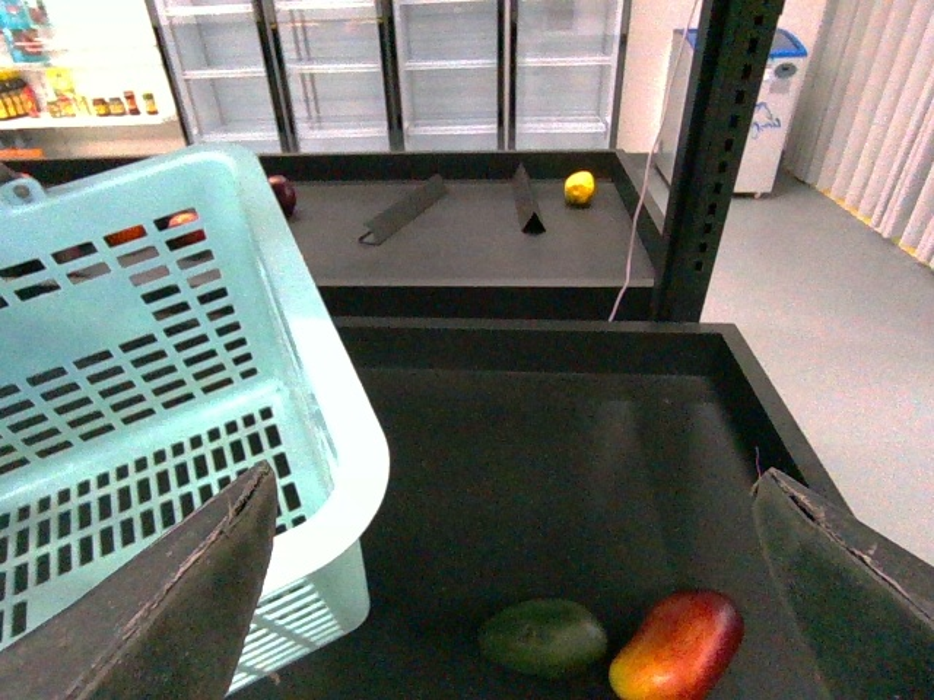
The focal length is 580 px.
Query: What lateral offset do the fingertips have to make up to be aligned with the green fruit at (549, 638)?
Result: right: 2.2 inches
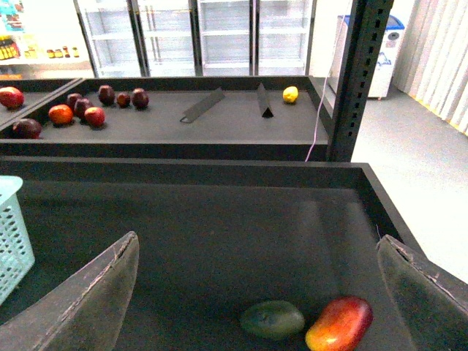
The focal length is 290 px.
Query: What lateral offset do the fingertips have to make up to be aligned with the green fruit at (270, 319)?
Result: right: 1.9 inches
